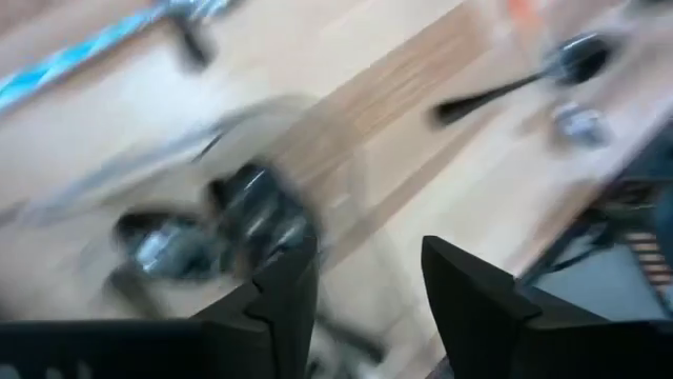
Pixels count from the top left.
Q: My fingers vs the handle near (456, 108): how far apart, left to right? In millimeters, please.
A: Right 91 mm.
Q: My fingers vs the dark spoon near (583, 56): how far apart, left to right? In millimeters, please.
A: Right 235 mm.
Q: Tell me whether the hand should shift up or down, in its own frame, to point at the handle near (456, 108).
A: Up.
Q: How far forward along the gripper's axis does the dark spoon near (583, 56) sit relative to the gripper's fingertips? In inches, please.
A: 10.7 in.
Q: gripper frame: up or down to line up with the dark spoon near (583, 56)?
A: Up.
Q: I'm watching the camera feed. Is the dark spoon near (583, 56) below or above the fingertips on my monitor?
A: Above.
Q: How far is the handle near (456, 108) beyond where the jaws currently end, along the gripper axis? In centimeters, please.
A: 20.7 cm.
